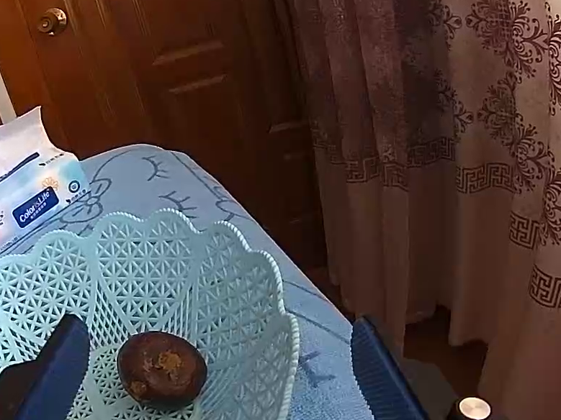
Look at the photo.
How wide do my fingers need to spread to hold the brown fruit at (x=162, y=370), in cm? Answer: 4.2 centimeters.
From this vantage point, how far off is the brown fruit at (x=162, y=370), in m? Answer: 0.195 meters.
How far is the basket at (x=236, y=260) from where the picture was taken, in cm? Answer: 21.8 centimeters.
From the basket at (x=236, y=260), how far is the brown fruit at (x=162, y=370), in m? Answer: 0.065 meters.
